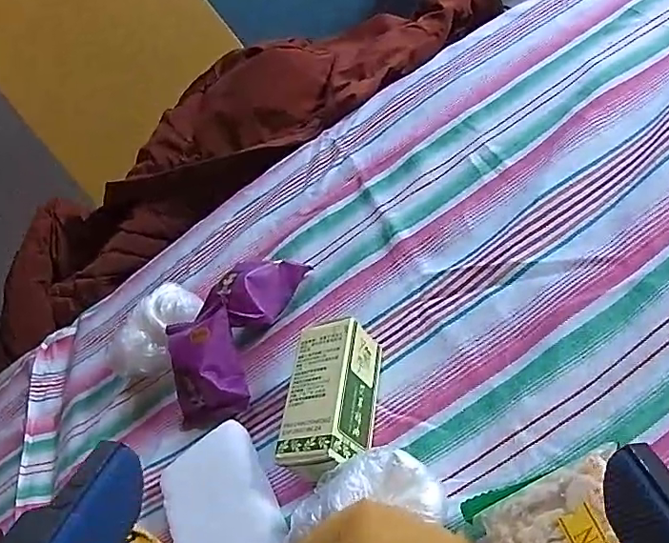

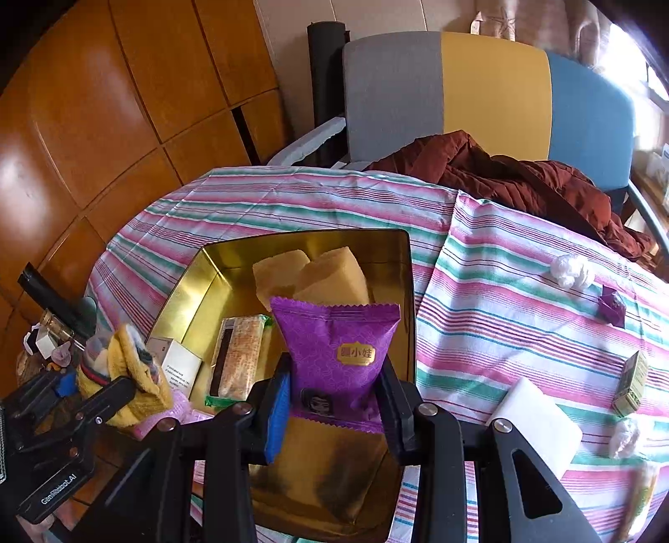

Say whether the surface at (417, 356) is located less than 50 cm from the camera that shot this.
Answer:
yes
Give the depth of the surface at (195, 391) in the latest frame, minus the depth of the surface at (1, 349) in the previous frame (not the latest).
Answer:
-42.5 cm
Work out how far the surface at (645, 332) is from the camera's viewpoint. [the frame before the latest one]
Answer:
roughly 21.3 cm
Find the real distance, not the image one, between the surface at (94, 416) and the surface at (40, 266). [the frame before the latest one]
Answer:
roughly 32.5 cm
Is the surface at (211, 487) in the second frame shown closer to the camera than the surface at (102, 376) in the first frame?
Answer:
yes
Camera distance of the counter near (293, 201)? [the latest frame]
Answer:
roughly 43.9 cm
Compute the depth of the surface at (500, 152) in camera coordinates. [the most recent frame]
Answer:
roughly 62.8 cm
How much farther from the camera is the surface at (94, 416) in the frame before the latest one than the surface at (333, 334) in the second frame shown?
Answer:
29.8 cm
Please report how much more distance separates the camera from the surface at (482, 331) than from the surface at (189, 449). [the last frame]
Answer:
roughly 15.8 cm
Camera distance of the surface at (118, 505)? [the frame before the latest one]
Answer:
roughly 10.0 cm
